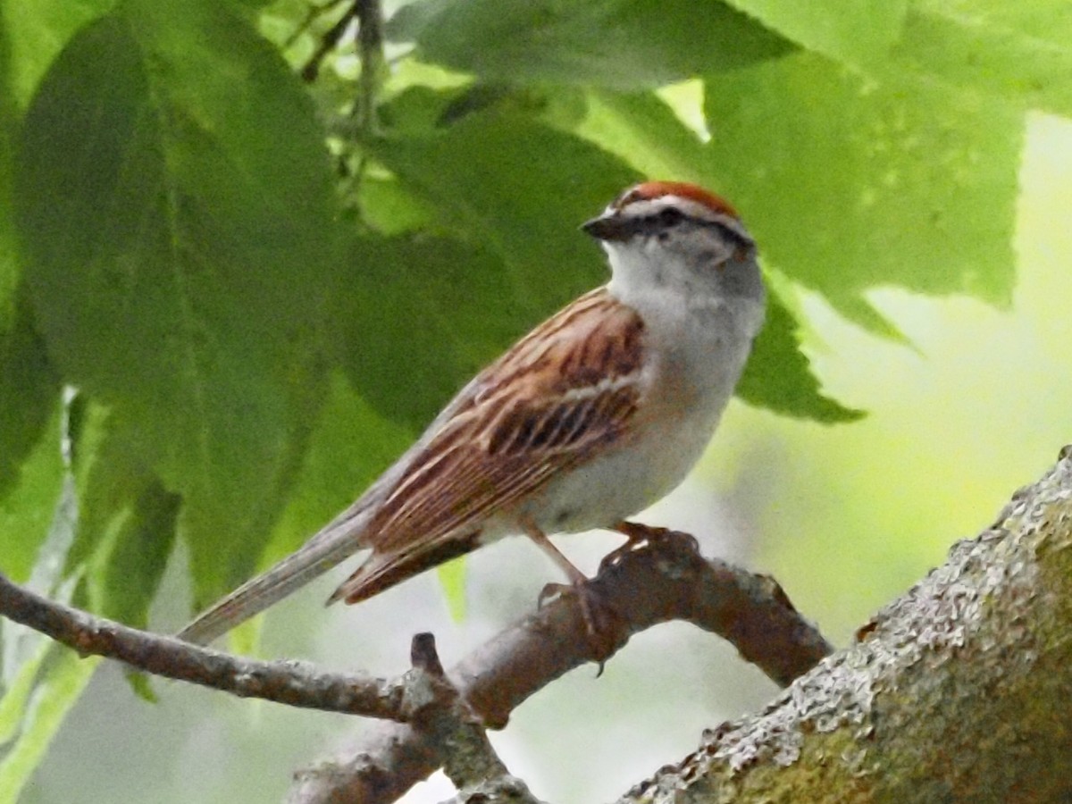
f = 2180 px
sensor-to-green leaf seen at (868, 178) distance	39.8 centimeters
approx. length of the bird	12.3 centimeters
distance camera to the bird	40.1 centimeters
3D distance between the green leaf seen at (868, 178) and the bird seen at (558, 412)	7.1 centimeters
